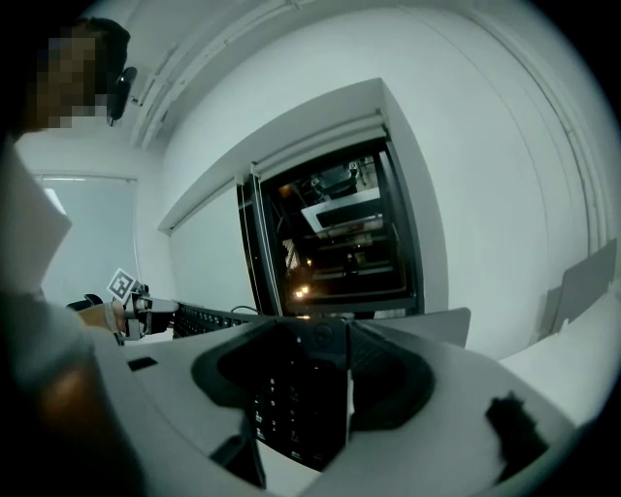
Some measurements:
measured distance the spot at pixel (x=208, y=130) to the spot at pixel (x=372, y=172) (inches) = 42.7
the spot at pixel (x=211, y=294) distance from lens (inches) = 38.1
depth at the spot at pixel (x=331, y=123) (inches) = 21.9
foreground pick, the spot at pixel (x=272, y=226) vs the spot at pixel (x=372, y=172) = spot at pixel (x=372, y=172)
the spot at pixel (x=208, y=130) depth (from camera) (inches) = 27.5
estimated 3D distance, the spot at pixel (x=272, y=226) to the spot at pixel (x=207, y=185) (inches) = 22.2
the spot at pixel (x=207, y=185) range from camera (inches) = 32.5
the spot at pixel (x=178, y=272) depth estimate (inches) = 48.6
